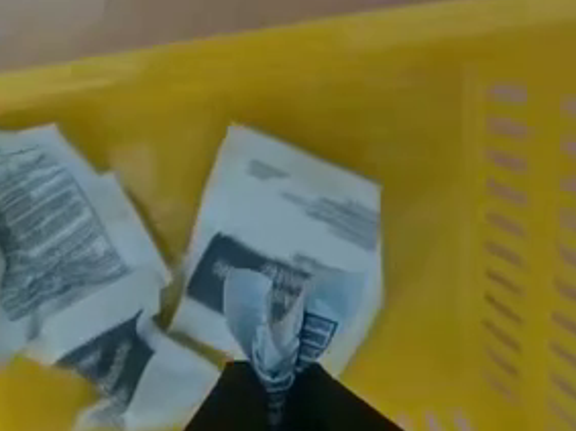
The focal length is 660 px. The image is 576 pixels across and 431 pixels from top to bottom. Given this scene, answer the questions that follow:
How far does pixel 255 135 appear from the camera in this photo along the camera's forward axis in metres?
0.14

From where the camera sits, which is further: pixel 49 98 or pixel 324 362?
pixel 324 362

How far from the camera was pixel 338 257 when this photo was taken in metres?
0.15

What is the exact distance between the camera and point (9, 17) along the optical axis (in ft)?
0.45

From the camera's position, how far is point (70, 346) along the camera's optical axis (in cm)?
14.4

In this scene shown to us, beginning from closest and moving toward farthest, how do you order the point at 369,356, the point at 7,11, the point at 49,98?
the point at 49,98 < the point at 7,11 < the point at 369,356

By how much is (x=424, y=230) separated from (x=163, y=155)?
63 millimetres

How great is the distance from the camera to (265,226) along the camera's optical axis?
0.483 feet

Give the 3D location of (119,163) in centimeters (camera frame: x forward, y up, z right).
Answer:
(14.7, 1.2, -3.8)

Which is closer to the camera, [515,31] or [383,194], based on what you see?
[515,31]

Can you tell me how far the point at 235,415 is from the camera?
3.17 inches

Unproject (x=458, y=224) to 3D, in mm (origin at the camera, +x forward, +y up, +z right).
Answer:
(160, -2, 39)

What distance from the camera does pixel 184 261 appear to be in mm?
153

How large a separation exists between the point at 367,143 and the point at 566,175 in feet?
0.14

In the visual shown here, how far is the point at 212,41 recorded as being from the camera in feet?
0.29

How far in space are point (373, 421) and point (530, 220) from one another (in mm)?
75

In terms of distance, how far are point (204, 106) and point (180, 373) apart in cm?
6.3

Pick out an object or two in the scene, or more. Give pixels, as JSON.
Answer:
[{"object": "small printed packet", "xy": [267, 318]}]
